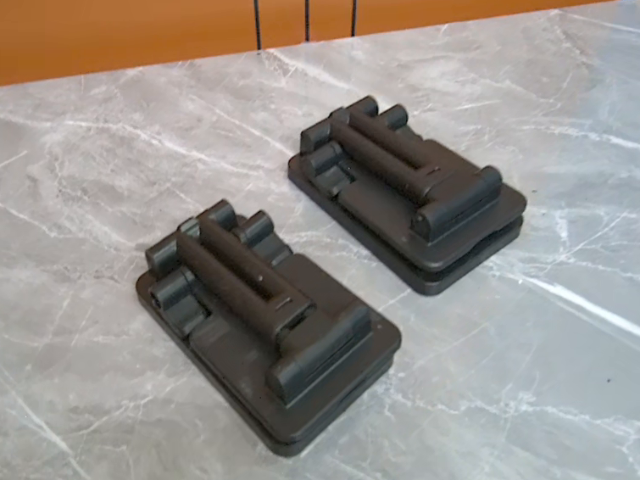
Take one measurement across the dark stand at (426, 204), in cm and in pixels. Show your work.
Physical size ~ 10.8 cm
Endpoints: (328, 117), (486, 257)
Size in the image = sqrt((486 - 328)**2 + (257 - 117)**2) = 211 px
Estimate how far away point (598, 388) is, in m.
0.231
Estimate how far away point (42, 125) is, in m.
0.386
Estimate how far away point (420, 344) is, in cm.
25.1
